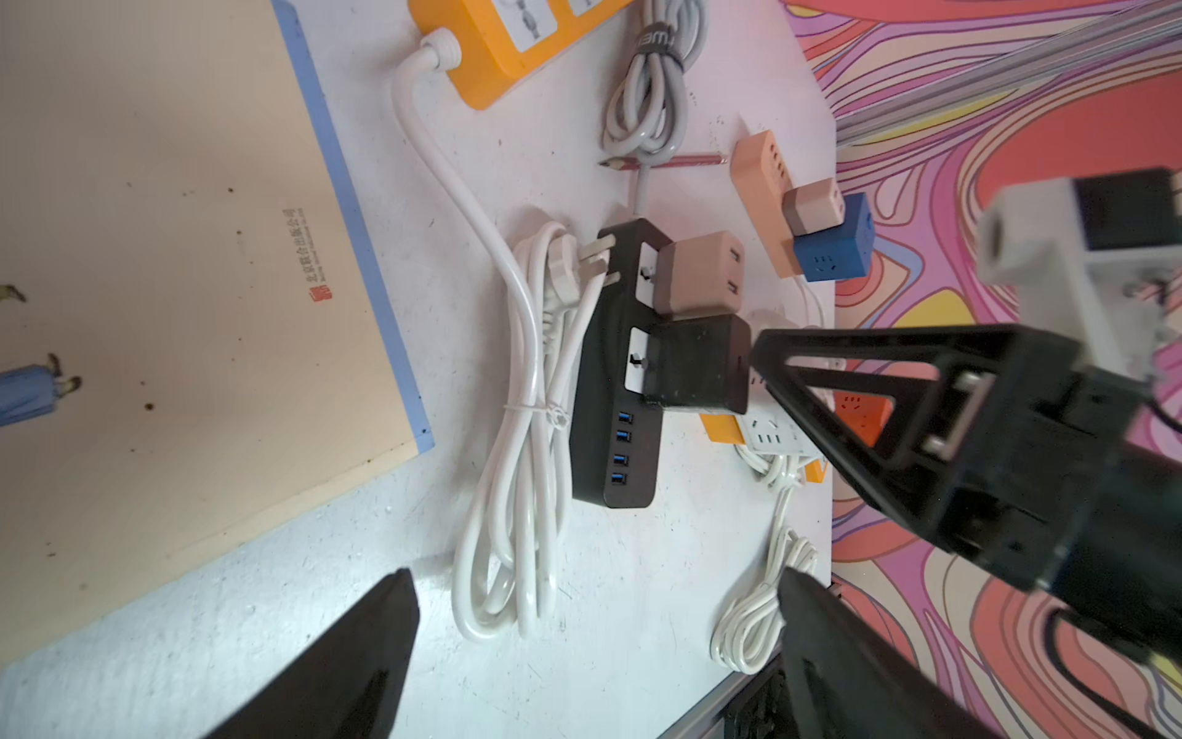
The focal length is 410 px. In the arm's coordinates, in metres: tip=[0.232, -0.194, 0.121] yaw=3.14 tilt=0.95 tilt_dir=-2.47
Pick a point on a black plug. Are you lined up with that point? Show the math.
Black plug: at (697, 365)
Where the gripper would land if it went straight down: (397, 508)
Error right in the image ≈ 0.131 m
Error up in the image ≈ 0.057 m
Image right, in the arm's axes = (cos(yaw), sin(yaw)) = (cos(3.14), sin(3.14)) = (-1.000, 0.002)
Image up, in the arm's axes = (-sin(yaw), cos(yaw)) = (-0.002, -1.000)
Move = error right × image right + error up × image up = 0.131 × (-1.000, 0.002) + 0.057 × (-0.002, -1.000) = (-0.131, -0.057) m
New position = tip + move = (0.232, -0.194) + (-0.131, -0.057) = (0.101, -0.251) m
Distance to move = √((-0.131)² + (-0.057)²) = 0.143 m
Lined up (within 0.02 m)? 0.143 ≥ 0.02, so no
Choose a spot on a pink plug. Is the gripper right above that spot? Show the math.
Pink plug: at (700, 274)
Where the gripper would land if it went straight down: (397, 508)
Error right in the image ≈ 0.140 m
Error up in the image ≈ 0.105 m
Image right, in the arm's axes = (cos(yaw), sin(yaw)) = (cos(3.14), sin(3.14)) = (-1.000, 0.002)
Image up, in the arm's axes = (-sin(yaw), cos(yaw)) = (-0.002, -1.000)
Move = error right × image right + error up × image up = 0.140 × (-1.000, 0.002) + 0.105 × (-0.002, -1.000) = (-0.140, -0.105) m
New position = tip + move = (0.232, -0.194) + (-0.140, -0.105) = (0.092, -0.299) m
Distance to move = √((-0.140)² + (-0.105)²) = 0.175 m
Lined up (within 0.02 m)? 0.175 ≥ 0.02, so no
